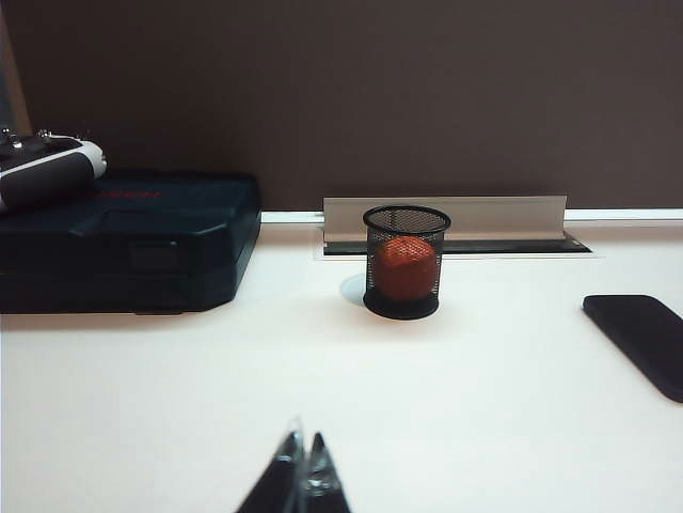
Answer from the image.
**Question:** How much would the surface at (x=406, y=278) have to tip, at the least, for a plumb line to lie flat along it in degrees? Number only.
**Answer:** 1

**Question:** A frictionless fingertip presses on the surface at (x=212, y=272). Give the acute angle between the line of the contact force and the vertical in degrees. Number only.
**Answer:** 89

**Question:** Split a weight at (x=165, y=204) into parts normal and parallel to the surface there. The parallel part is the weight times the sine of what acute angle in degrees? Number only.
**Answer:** 2

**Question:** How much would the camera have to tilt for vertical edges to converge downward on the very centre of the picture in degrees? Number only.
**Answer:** 67

